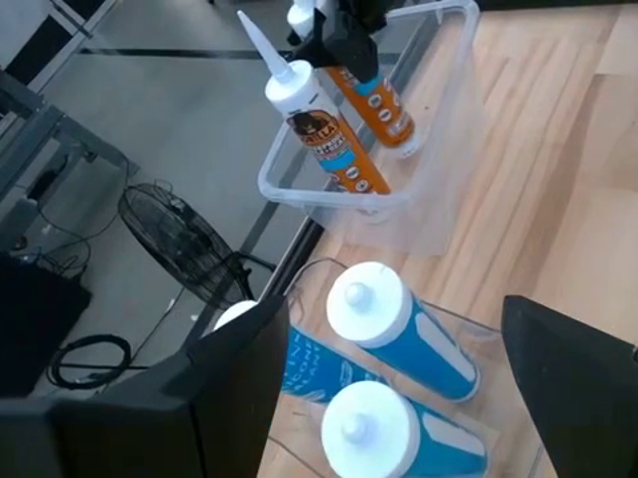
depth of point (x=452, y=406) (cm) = 39
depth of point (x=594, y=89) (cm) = 47
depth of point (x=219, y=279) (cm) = 156
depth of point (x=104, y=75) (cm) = 376
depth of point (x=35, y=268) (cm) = 208
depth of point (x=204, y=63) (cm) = 301
